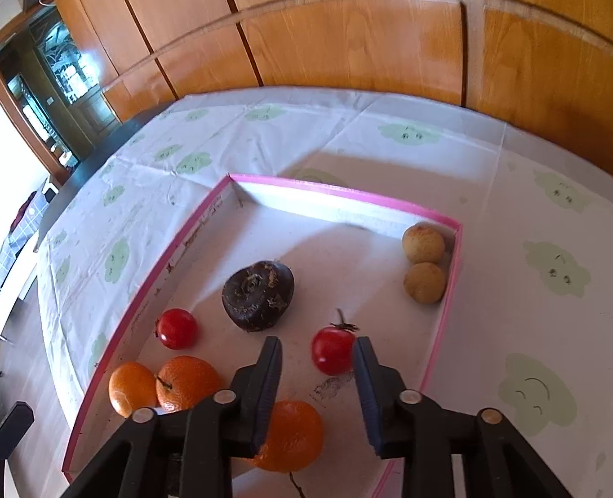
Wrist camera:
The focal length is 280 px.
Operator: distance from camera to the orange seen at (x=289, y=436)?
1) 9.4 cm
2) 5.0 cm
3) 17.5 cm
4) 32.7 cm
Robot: 1
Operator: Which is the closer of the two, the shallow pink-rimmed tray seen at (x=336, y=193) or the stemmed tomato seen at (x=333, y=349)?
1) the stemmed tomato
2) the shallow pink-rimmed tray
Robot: 1
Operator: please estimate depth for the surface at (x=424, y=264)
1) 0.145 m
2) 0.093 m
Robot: 1
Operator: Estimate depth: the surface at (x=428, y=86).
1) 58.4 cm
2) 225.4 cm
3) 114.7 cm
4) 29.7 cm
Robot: 4
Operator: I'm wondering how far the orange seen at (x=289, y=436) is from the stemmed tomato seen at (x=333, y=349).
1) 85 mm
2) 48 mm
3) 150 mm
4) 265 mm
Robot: 2
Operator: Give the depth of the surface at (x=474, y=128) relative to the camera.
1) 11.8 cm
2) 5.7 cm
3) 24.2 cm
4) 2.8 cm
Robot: 3
